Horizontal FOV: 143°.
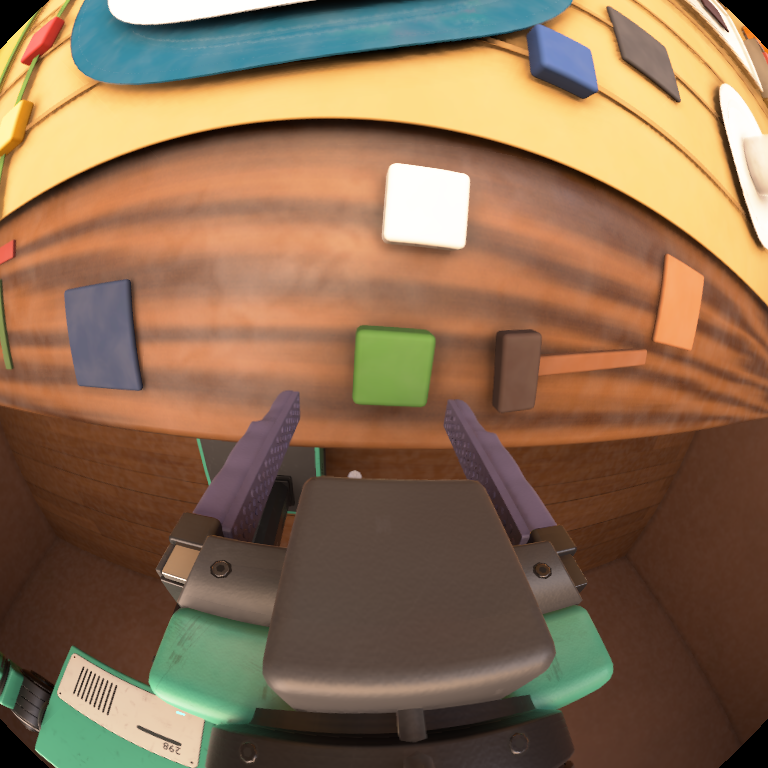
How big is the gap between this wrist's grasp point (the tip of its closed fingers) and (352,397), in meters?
0.054

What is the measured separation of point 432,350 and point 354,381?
58 millimetres

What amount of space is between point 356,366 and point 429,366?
1.98 inches

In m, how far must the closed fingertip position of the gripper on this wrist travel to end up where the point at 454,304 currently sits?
0.107

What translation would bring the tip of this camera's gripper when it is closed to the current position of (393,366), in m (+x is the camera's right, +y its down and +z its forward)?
(0.012, -0.026, 0.040)

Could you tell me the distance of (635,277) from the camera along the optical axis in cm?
21.8

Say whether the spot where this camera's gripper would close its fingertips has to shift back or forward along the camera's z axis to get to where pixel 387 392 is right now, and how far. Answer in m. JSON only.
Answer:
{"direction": "forward", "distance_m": 0.047}

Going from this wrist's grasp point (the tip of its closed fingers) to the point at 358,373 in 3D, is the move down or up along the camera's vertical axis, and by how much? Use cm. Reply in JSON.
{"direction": "up", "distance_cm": 2.1}

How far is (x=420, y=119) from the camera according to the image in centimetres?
14.9

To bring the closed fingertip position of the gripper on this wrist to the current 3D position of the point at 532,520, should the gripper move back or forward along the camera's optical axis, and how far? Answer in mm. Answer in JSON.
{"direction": "back", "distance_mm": 88}

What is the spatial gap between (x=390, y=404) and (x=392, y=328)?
5.4 cm

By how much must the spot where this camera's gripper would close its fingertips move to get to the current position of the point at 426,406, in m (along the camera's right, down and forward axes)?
(0.041, 0.004, 0.080)

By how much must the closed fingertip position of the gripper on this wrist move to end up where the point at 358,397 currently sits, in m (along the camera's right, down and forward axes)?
(-0.012, -0.004, 0.046)

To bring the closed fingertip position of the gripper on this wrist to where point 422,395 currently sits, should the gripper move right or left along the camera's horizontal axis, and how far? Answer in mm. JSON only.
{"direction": "right", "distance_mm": 33}

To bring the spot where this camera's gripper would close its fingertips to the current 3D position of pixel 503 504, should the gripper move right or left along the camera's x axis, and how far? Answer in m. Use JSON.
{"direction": "right", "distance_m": 0.045}

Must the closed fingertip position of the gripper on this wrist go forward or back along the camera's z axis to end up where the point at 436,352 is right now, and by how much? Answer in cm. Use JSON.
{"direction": "forward", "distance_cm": 6.4}

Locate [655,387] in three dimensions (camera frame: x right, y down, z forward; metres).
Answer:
(0.327, 0.004, 0.268)

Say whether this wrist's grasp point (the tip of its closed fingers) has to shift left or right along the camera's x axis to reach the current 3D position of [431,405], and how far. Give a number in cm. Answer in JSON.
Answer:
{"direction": "right", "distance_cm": 4.5}

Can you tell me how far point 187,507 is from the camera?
121.2cm

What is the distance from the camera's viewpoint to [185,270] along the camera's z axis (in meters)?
0.190
